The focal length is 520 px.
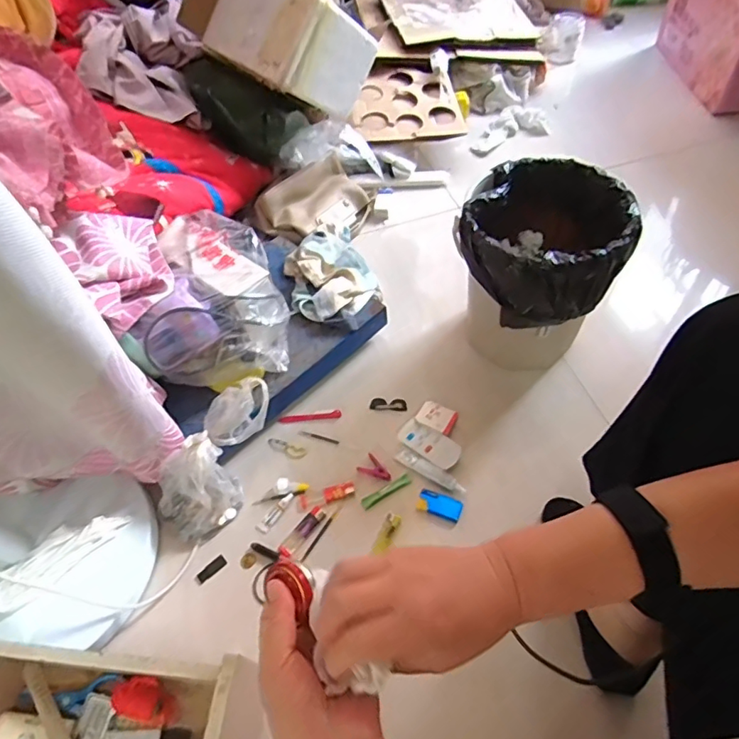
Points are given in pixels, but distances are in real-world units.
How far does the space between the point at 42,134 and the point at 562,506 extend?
0.811 metres

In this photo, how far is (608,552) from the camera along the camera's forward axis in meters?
0.324

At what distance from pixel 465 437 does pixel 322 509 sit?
25.2 cm

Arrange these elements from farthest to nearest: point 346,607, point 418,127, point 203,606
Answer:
1. point 418,127
2. point 203,606
3. point 346,607

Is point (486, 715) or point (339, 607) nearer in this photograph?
point (339, 607)

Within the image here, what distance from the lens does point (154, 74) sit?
1.085 meters

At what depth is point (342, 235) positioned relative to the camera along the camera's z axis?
1101 mm

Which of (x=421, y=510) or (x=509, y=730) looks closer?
(x=509, y=730)

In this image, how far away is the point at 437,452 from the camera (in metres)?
0.824

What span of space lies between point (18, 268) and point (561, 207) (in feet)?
2.410

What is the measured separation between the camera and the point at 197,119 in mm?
1068

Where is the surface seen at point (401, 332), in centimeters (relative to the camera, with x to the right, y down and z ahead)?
(6.1, -7.2, 100.2)

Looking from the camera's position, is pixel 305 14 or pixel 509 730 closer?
pixel 509 730

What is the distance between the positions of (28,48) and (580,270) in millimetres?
815

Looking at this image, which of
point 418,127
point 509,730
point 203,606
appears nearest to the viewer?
point 509,730

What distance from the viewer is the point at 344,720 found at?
12.06 inches

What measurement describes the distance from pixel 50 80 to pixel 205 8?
17.94 inches

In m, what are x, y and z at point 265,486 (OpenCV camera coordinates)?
(-0.162, 0.182, 0.815)

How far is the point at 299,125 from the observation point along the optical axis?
111.8cm

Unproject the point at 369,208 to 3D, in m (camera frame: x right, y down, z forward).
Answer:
(-0.001, -0.364, 1.184)

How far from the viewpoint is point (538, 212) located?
0.868 m

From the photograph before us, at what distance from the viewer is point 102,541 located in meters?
0.728

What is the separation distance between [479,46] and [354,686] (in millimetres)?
1499
